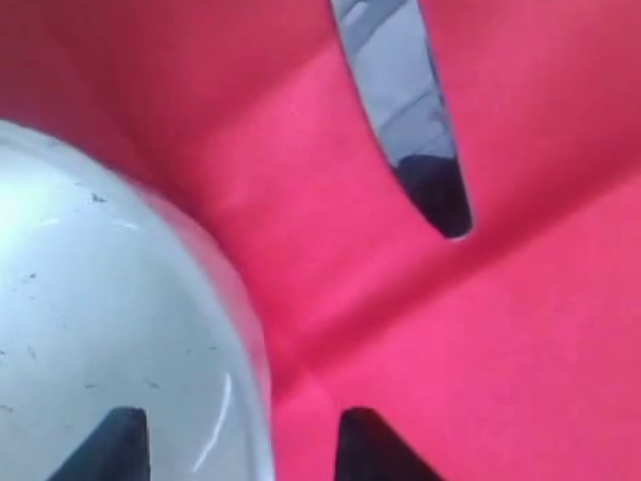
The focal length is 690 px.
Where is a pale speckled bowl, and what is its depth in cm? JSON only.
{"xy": [3, 362], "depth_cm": 19.7}
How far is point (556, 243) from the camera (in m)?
0.139
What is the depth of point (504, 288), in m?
0.145
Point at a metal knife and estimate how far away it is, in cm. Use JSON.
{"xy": [395, 85], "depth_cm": 14.5}
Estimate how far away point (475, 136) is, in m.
0.141
